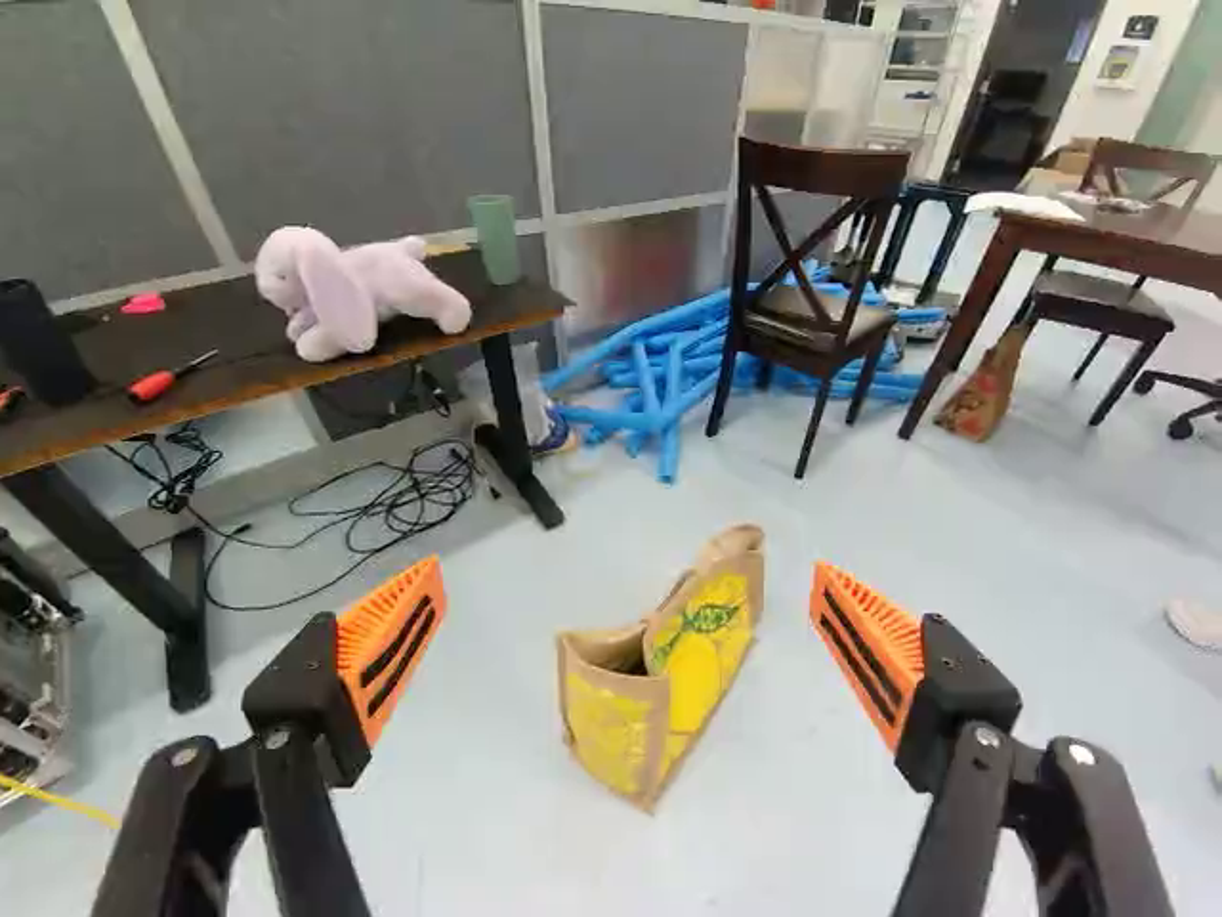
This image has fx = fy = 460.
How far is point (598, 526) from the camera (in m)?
1.364
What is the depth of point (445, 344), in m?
0.855
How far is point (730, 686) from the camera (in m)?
1.008
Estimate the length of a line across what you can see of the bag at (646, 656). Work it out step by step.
Actual span ≈ 53.0 cm
Endpoints: (580, 762), (728, 529)
Span in pixels = √((728 - 580)² + (762 - 529)²) = 276 px
